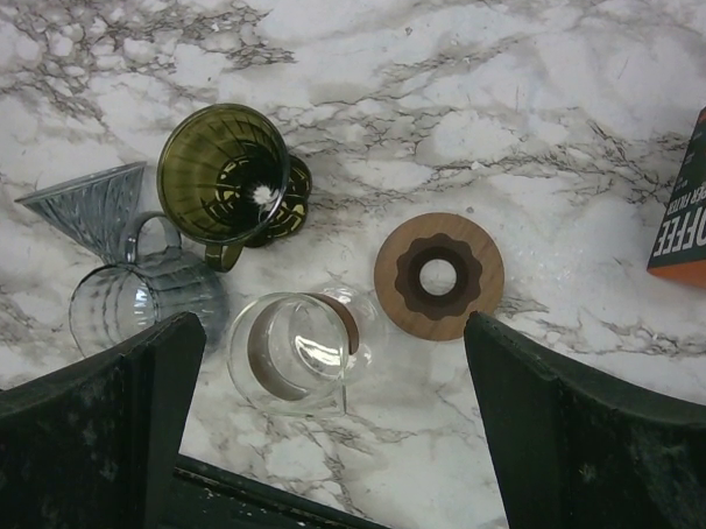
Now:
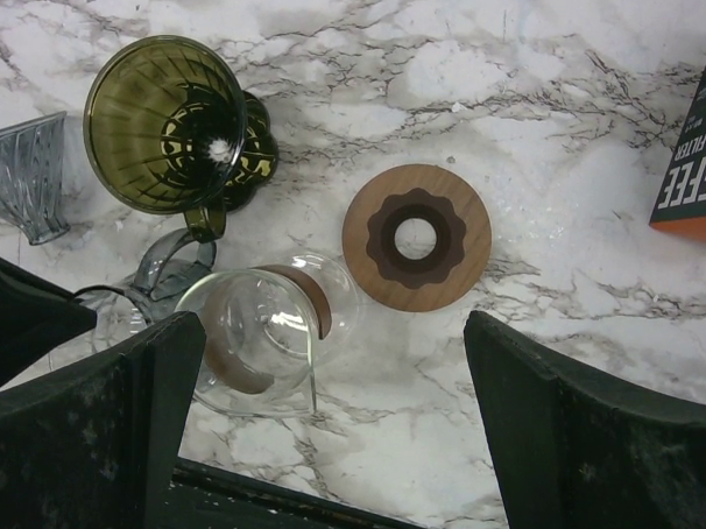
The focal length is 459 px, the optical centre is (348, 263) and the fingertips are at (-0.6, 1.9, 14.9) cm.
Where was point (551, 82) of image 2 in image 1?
[557, 146]
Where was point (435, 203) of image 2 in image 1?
[455, 246]
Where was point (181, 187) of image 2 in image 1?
[231, 225]
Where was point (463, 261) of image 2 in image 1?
[479, 297]
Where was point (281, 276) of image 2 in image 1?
[318, 300]
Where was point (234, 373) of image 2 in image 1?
[273, 382]
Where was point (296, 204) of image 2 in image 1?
[334, 244]
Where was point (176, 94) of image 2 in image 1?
[228, 151]
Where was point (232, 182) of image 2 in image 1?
[274, 221]
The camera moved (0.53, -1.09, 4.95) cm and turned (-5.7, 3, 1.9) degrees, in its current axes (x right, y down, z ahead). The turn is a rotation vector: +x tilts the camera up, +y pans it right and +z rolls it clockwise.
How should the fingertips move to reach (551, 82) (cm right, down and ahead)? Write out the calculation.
In image 1: (557, 146)
Lens distortion: small
With the camera's turn undone = (557, 146) rotated by (5.7, -3, -1.9) degrees = (530, 93)
Parallax in x = 530 − 551 = -21 px
Pixels from centre = 530 − 348 = 182 px
Depth = (focal length × move right − pixels from centre × move ahead) ÷ parallax = (459 × 0.53 − 182 × 4.95) ÷ (-21) = (243.27 − 900.9) ÷ (-21) = -657.63 ÷ (-21) = 31.3 cm
Right of the camera ≈ 14.0 cm
Down from the camera ≈ -12.5 cm
From the fingertips = (right, down, depth) − fingertips = (14.0, -12.5, 31.3) − (-0.6, 1.9, 14.9) = (14.6, -14.4, 16.4) cm
Between the fingers? no
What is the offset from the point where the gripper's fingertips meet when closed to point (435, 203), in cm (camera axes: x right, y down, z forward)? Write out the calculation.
In image 1: (455, 246)
Lens distortion: small
With the camera's turn undone = (455, 246) rotated by (5.7, -3, -1.9) degrees = (429, 197)
Parallax in x = 429 − 435 = -6 px, too small to triangulate
Depth ≈ 30.5 cm
Right of the camera = (x − centre x) × depth ÷ focal length = (435 − 348) × 30.5 ÷ 459 = 5.8 cm
Down from the camera = (y − centre y) × depth ÷ focal length = (203 − 263) × 30.5 ÷ 459 = -4.0 cm
From the fingertips = (right, down, depth) − fingertips = (5.8, -4.0, 30.5) − (-0.6, 1.9, 14.9) = (6.4, -5.9, 15.6) cm
Between the fingers? no
